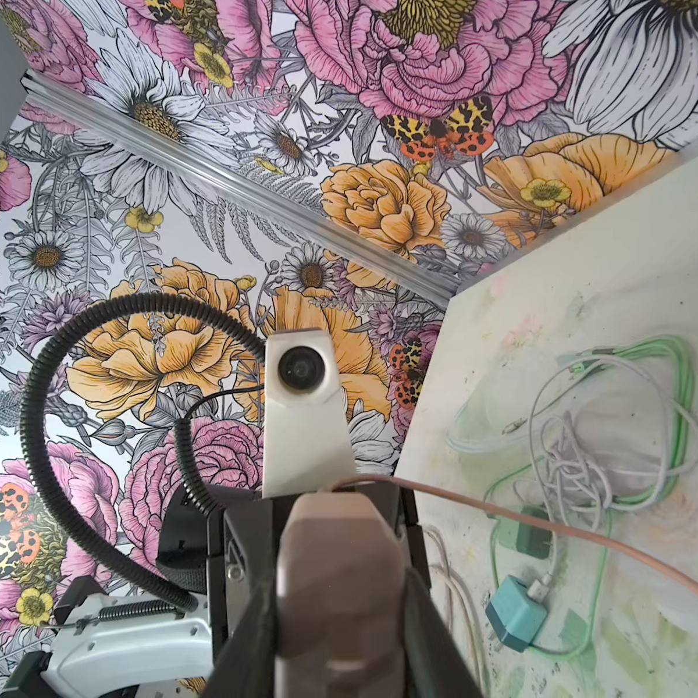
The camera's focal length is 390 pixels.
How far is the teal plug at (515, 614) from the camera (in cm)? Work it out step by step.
Actual span ≈ 4.6 cm
Edges: (499, 638), (528, 596)
Span in the image = sqrt((528 - 499)^2 + (638 - 596)^2) = 51 px
Distance = focal length * actual span / span in the image = 390 * 4.6 / 51 = 35.2 cm
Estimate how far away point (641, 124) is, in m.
0.424
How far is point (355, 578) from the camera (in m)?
0.078
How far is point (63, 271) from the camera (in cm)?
76.0
